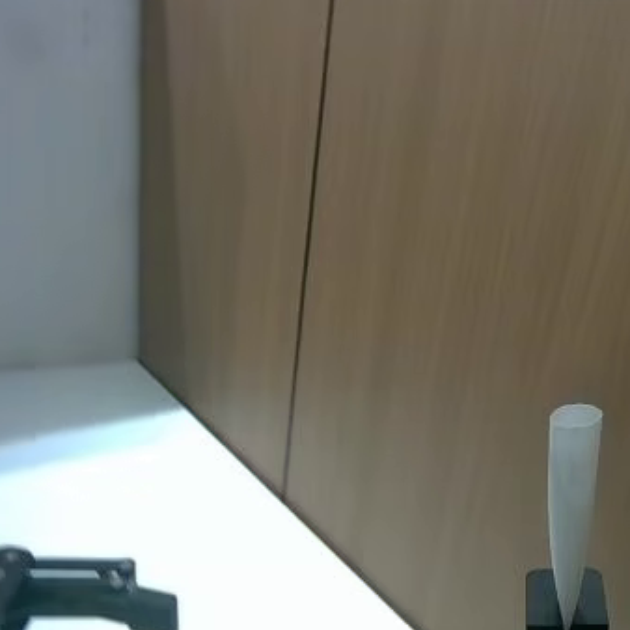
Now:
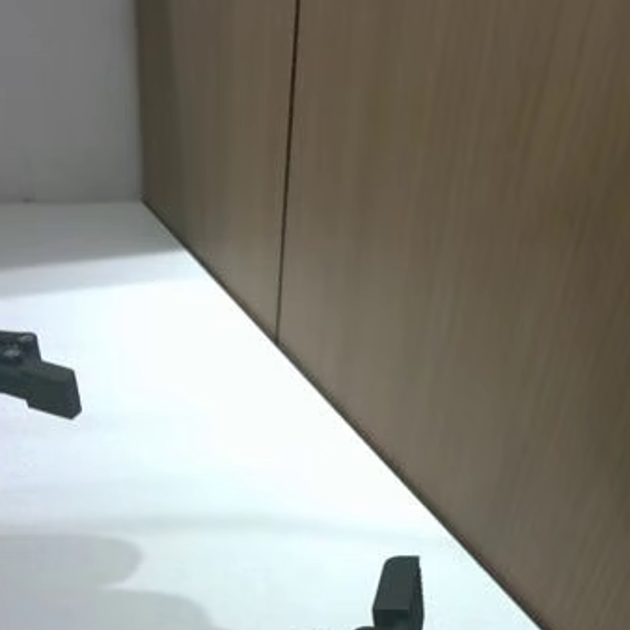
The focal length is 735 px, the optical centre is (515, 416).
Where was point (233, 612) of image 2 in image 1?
out of view
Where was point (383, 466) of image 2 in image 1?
[401, 623]
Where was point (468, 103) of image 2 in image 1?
[486, 300]
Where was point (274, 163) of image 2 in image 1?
[285, 335]
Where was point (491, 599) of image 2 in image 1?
out of view
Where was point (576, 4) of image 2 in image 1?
[588, 228]
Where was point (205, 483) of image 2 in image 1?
out of view
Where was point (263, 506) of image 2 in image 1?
out of view
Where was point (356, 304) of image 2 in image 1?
[371, 468]
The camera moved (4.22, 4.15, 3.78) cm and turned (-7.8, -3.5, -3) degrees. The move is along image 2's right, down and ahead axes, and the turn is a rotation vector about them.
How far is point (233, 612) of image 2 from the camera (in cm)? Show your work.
In image 1: out of view, so can't triangulate
Depth by eye ≈ 43.7 cm
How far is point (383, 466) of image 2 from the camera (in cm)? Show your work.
In image 1: (401, 623)
Lens distortion: small
With the camera's turn undone = (401, 623) rotated by (7.8, 3.5, 3) degrees = (441, 512)
Parallax in x = 441 - 383 = 58 px
Pixels from centre = 441 - 515 = -74 px
Depth = (focal length · move right - pixels from centre · move ahead) / parallax = (735 · 4.22 - (-74) · 3.78) / 58 = (3101.7 - (-279.72)) / 58 = 3381.42 / 58 = 58.3 cm
